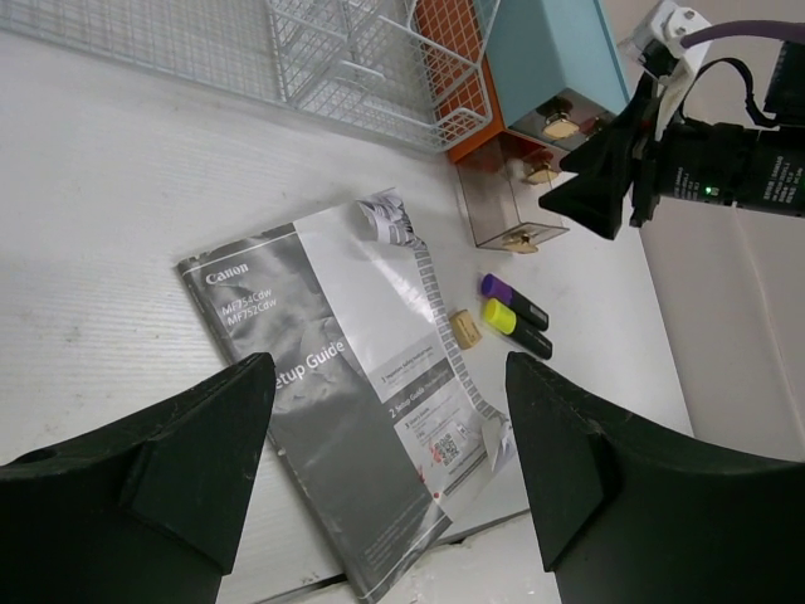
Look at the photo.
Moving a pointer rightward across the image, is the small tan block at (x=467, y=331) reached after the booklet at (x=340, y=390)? yes
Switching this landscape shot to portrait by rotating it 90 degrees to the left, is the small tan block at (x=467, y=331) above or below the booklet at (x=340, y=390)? above
